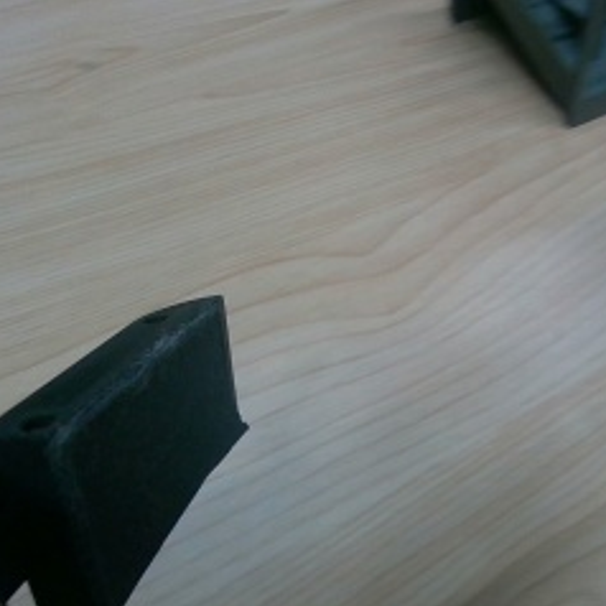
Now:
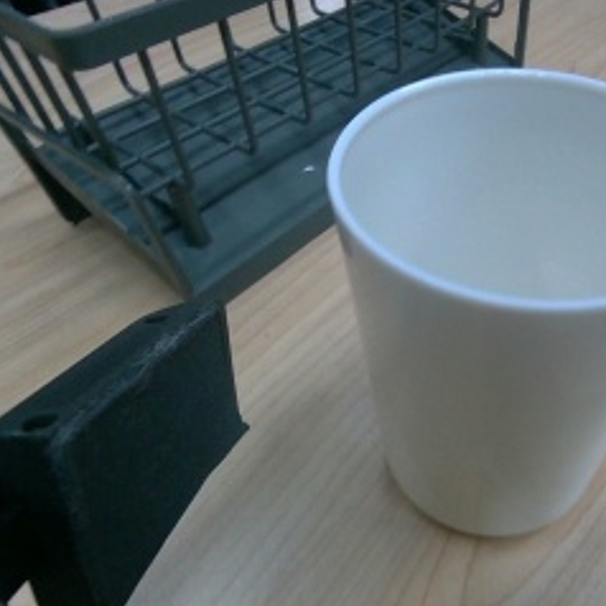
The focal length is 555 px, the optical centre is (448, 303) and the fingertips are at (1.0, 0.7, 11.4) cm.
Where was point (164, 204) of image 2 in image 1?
[570, 12]
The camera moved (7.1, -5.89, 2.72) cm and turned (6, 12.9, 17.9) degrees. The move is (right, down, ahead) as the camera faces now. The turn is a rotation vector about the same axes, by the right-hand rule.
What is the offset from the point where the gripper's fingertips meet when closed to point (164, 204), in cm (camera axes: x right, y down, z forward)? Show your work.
In image 1: (570, 12)
Lens distortion: small
Corrected for the turn = (570, 12) rotated by (-6, -12.9, -17.9) degrees = (361, 80)
Disparity in x = 361 - 164 = 197 px
Pixels from centre = 361 - 448 = -87 px
Depth = (focal length · move right - pixels from centre · move ahead) / disparity = (555 · 7.1 - (-87) · 2.72) / 197 = (3940.5 - (-236.64)) / 197 = 4177.14 / 197 = 21.2 cm
Right of the camera = (x - centre x) · depth / focal length = (164 - 448) · 21.2 / 555 = -10.8 cm
Down from the camera = (y - centre y) · depth / focal length = (204 - 303) · 21.2 / 555 = -3.8 cm
From the fingertips = (right, down, depth) - fingertips = (-10.8, -3.8, 21.2) - (1.0, 0.7, 11.4) = (-11.8, -4.5, 9.8) cm
Between the fingers? no
